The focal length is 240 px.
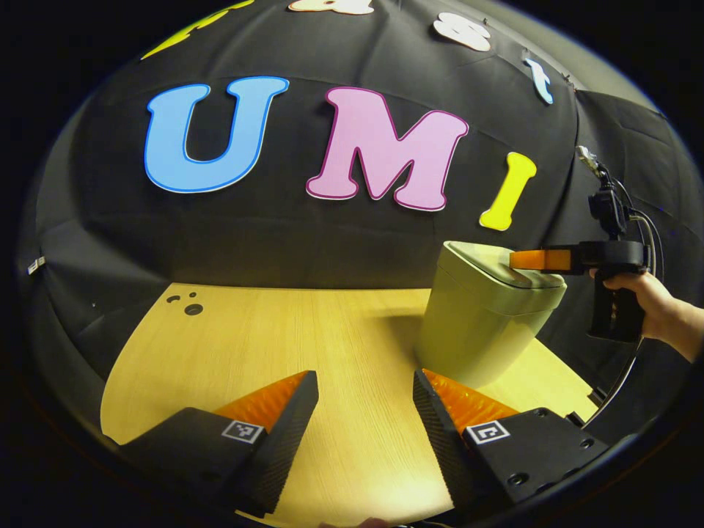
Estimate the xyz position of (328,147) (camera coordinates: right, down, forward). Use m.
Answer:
(-0.052, -0.275, 0.434)

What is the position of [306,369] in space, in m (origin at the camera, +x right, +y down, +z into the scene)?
(-0.092, 0.237, 0.420)

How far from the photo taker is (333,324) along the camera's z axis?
22.38 inches

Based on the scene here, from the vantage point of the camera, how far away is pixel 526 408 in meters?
0.310

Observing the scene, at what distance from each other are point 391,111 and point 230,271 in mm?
603

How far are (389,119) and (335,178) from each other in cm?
19.8

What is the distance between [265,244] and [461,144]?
0.580 metres

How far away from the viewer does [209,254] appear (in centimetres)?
53.4

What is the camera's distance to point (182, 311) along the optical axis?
501 millimetres

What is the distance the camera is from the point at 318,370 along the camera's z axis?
42.2cm

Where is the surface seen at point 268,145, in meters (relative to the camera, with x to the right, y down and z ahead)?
(-0.174, -0.276, 0.405)

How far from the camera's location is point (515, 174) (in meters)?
0.561

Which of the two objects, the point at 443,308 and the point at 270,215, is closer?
the point at 443,308

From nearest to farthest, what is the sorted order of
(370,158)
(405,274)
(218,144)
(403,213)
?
1. (218,144)
2. (370,158)
3. (403,213)
4. (405,274)

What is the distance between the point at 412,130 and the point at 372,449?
28.12 inches

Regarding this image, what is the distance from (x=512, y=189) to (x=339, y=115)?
576 mm

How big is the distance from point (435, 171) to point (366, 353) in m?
0.514

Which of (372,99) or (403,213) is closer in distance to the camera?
(372,99)

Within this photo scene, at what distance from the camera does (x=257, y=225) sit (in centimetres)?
51.4

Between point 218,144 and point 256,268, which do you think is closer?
point 218,144

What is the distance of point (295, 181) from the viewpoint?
469 millimetres

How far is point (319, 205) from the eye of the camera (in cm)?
51.7

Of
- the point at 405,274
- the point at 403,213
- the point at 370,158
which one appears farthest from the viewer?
the point at 405,274
